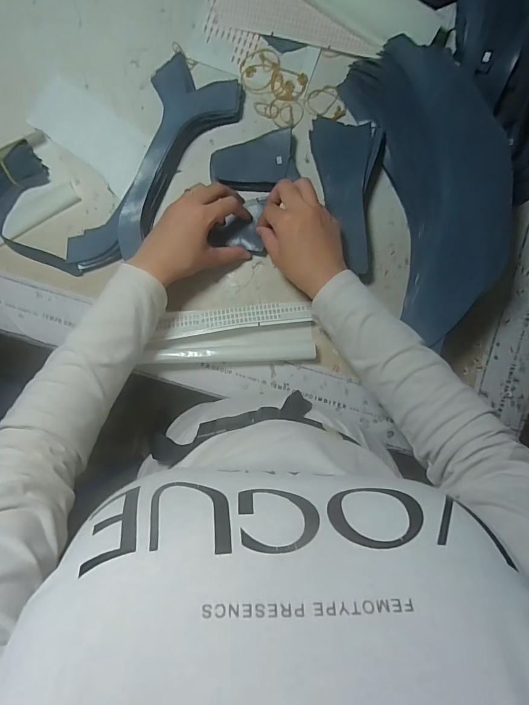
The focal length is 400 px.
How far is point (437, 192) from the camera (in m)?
0.39
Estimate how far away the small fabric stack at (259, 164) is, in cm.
46.0
